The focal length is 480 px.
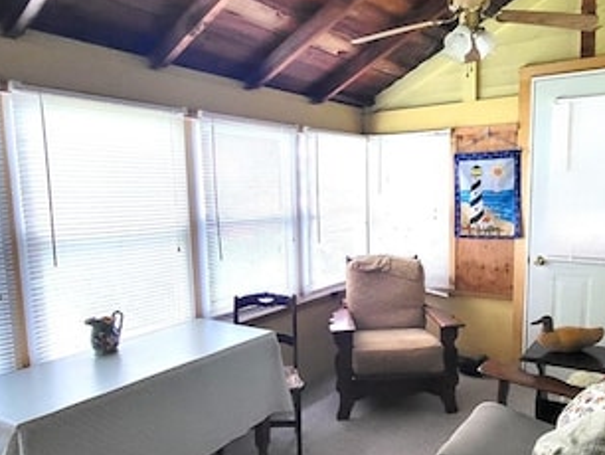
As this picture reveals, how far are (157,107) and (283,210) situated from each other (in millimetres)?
1191

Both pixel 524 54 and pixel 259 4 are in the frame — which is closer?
pixel 259 4

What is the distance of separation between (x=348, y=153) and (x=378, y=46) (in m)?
1.00

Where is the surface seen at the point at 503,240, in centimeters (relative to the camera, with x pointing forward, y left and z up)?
(359, -160, -11)

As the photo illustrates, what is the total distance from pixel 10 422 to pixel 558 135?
133 inches

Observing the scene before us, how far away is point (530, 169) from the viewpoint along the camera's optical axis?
134 inches

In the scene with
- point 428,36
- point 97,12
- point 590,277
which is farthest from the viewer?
point 428,36

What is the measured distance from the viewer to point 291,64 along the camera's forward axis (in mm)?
3464

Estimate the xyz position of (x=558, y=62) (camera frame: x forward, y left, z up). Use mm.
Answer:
(3237, -1829, 1160)

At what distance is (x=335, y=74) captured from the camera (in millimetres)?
3737

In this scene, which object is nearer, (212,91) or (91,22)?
(91,22)

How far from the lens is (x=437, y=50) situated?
3890 millimetres

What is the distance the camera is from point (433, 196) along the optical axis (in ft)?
13.1

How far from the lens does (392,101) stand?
166 inches

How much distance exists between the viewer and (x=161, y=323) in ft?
9.41

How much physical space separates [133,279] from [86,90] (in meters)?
0.98

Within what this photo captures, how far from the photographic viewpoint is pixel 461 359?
12.2 feet

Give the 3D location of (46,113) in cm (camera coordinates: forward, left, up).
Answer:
(244, 111, 50)

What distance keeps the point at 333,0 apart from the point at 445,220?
75.3 inches

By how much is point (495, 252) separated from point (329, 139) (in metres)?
1.63

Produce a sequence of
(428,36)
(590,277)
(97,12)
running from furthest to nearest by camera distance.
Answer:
(428,36) → (590,277) → (97,12)

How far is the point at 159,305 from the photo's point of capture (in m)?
2.88
